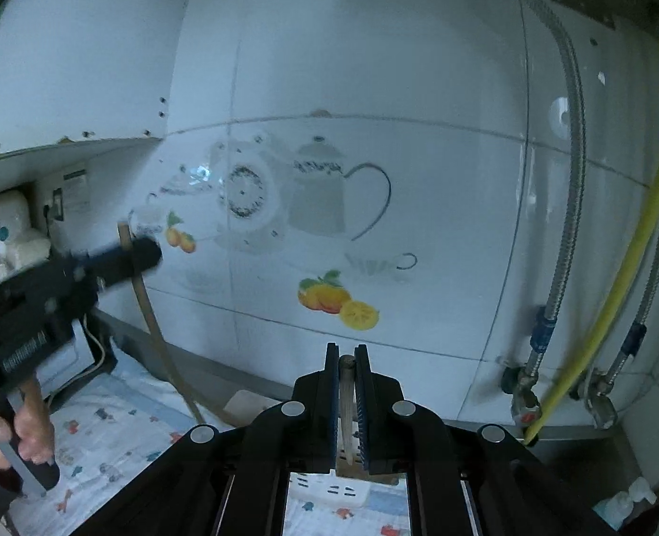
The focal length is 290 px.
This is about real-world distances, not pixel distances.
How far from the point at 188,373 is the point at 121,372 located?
0.770 feet

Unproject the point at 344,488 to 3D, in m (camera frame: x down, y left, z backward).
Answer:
(0.268, -0.015, -0.280)

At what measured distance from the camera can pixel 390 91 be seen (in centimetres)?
24.8

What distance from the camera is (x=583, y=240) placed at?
222 millimetres

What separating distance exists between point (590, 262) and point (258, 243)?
39.1 cm

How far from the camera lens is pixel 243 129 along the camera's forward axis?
30.6 cm

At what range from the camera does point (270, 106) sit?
288 millimetres

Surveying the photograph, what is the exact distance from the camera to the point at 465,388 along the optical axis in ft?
1.048

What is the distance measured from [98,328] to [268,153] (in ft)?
2.084

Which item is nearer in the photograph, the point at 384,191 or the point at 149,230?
the point at 384,191

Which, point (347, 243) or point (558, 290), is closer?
point (558, 290)

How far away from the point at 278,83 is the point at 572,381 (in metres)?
0.500

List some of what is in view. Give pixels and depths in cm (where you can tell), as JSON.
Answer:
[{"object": "soap bottle", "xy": [628, 506]}, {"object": "patterned cloth", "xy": [106, 431]}, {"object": "yellow hose", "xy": [636, 252]}, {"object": "caddy", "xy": [334, 485], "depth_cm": 27.8}]

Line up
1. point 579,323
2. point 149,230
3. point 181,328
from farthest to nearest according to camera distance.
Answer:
point 181,328, point 149,230, point 579,323

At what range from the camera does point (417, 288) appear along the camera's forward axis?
0.302 m

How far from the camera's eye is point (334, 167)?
0.952 feet

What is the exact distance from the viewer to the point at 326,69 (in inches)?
10.16

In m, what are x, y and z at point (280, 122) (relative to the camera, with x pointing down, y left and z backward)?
(-0.161, 0.056, -0.291)
